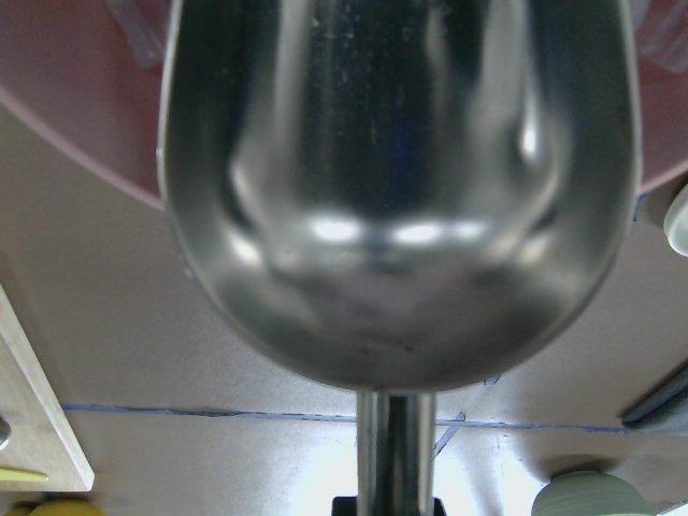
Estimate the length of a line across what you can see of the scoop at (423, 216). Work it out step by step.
Real size ≈ 10.1 cm
Edge pixels: (170, 216), (629, 216)
Apparent size = 629 − 170 = 459 px
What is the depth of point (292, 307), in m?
0.102
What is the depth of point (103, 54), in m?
0.125
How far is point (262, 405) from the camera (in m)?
0.411
